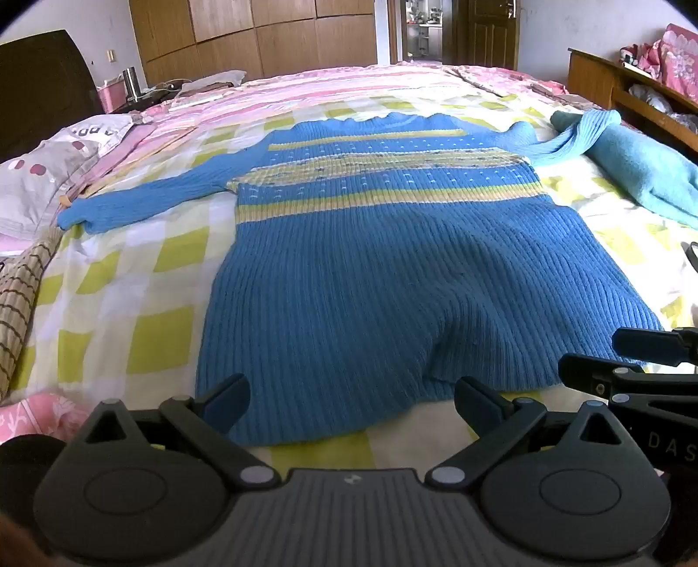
Query: Need the farther of the blue ribbed sweater at (x=384, y=271) and the spot at (x=493, y=403) from the camera.
Result: blue ribbed sweater at (x=384, y=271)
Query: does the yellow-green checked sheet at (x=144, y=305) sit further than 10cm away from the lens
Result: Yes.
Query: How far from the camera would you say the spot at (x=542, y=219) is, in centimetres? Digits only.
Result: 26.8
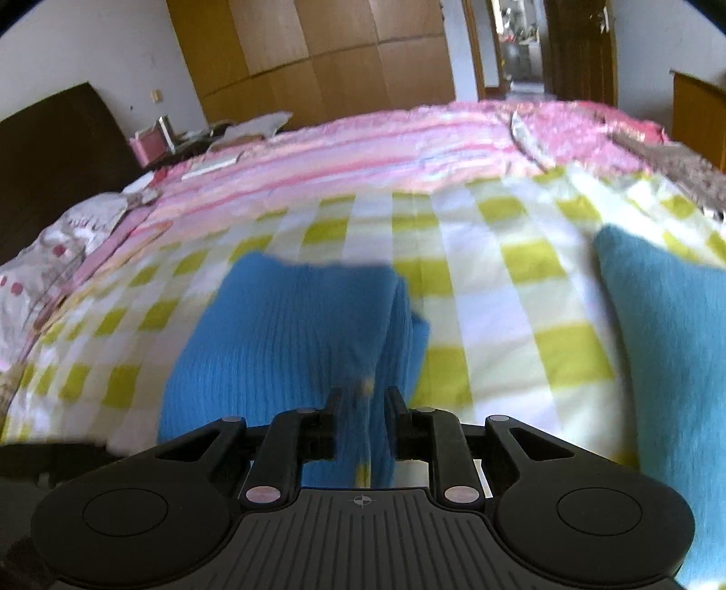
Query: Need the farther of the spot at (x=138, y=361) and the spot at (x=389, y=364) from the camera.
Result: spot at (x=138, y=361)
Query: does the spot at (x=497, y=84) sit further than 600cm away from the lens
Result: No.
Query: How far from the camera would you say the spot at (x=136, y=372) is, in centimetres? Digits only.
Result: 31.9
